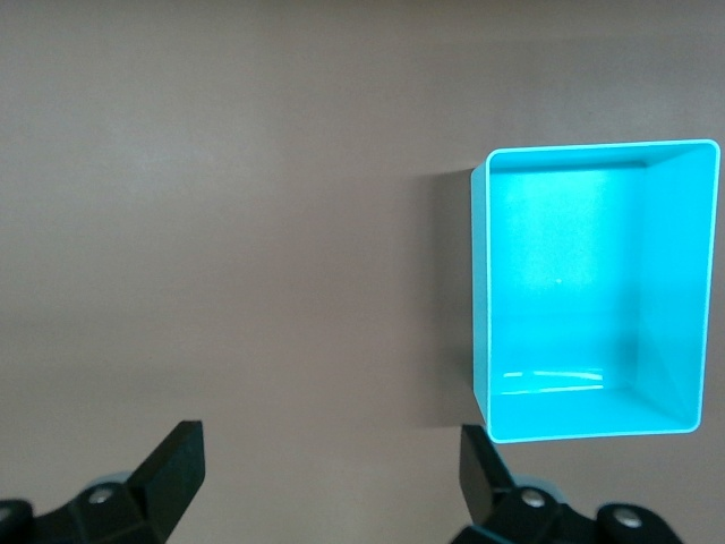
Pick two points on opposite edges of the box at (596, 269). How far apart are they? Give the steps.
Actual size ≈ 31.9 cm
Opposite edges: (595, 145), (598, 436)
Size in the image = √((598 - 595)² + (436 - 145)²) = 291 px
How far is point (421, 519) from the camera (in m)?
0.609
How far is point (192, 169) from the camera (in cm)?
53.6
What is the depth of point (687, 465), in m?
0.600
